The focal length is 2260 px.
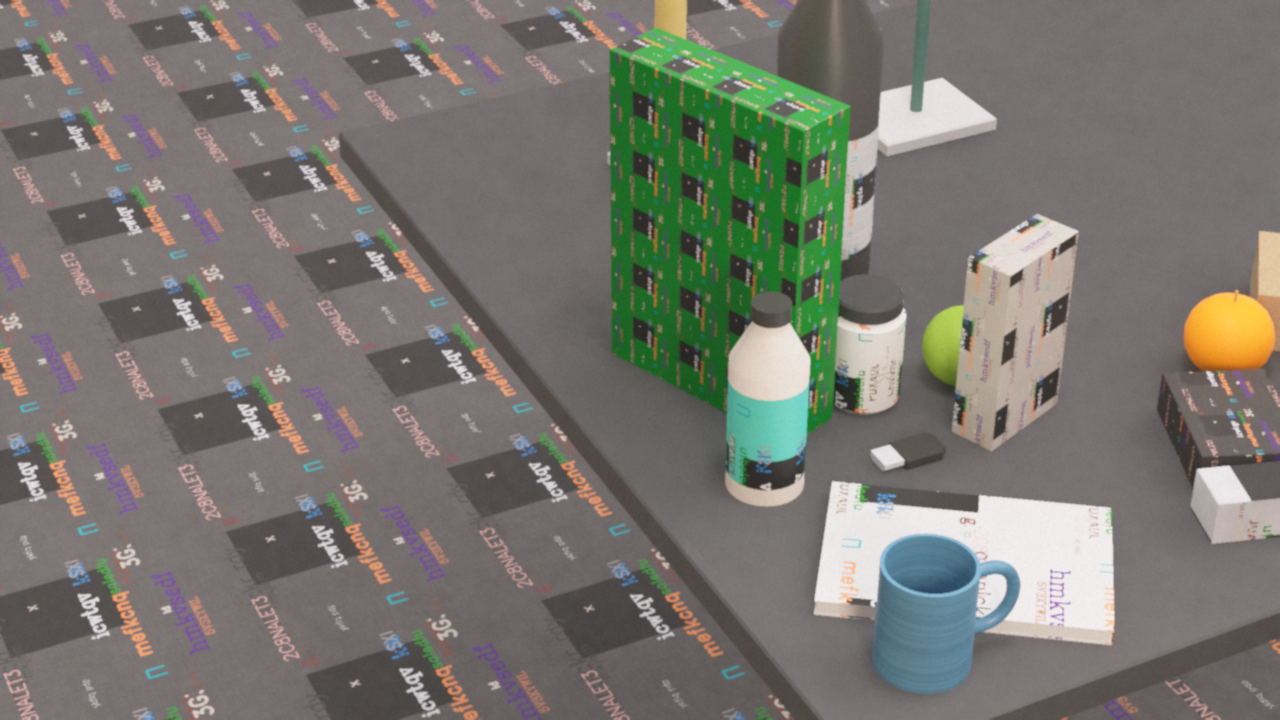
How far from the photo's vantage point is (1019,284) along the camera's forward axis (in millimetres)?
1703

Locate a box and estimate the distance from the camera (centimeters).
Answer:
(1220, 418), 175.2 centimeters

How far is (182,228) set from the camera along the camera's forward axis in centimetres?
348.8

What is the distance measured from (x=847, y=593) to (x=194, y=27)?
9.036ft

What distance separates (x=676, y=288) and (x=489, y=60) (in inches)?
88.26

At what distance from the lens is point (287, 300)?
10.877 ft

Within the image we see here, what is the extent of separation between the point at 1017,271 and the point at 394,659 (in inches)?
47.16

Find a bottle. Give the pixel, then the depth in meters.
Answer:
[767, 406], 1.668 meters

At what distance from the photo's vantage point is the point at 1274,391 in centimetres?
178.2

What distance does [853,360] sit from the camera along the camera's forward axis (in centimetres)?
178.7

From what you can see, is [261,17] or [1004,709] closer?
[1004,709]

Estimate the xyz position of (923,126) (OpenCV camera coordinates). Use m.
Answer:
(0.276, -0.227, 2.198)

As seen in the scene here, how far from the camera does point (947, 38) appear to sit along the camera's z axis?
2394 mm

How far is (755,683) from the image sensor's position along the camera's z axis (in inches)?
103.33

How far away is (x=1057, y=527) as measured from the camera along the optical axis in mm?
1677

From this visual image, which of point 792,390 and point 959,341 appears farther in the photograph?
point 959,341

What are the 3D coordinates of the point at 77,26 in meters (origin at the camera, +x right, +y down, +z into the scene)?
(-1.016, -0.602, 4.085)

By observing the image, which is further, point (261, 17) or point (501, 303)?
point (261, 17)

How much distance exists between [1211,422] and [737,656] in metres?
1.02
